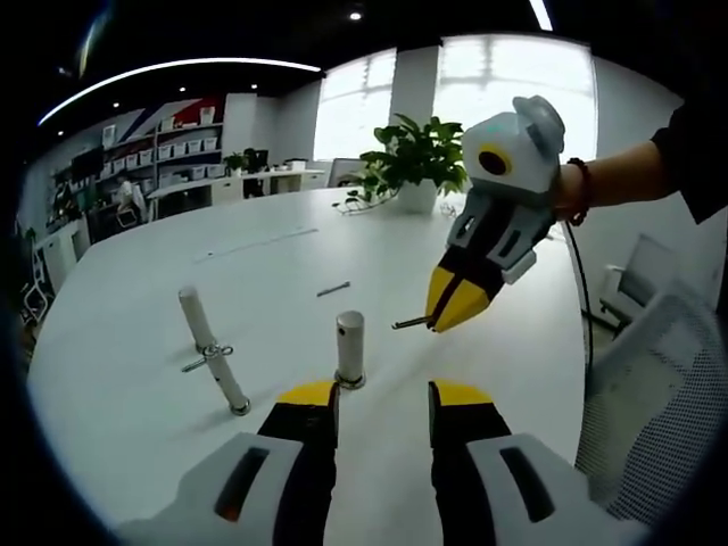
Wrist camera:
point <501, 185> depth - 16.0 centimeters
Euclidean point <307, 94>–point <452, 361> - 534.3 centimeters
viewer distance to point <403, 73> - 223.6 centimeters
